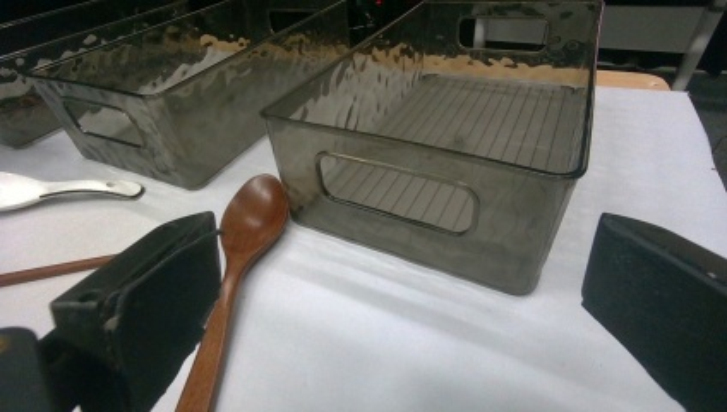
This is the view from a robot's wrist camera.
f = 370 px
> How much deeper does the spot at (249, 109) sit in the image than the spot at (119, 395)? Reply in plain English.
Looks like 25.0 centimeters.
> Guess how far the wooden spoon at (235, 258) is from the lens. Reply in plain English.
I'd say 20.8 centimeters.
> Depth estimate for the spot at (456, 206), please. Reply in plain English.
The camera is 23.9 centimeters from the spot at (456, 206).
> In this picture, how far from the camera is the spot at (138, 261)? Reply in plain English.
The depth is 6.2 centimeters.
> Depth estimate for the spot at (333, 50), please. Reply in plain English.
Close to 39.5 centimeters.
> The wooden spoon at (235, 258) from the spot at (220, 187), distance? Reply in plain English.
roughly 9.2 centimeters
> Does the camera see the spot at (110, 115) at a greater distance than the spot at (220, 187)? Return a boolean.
true
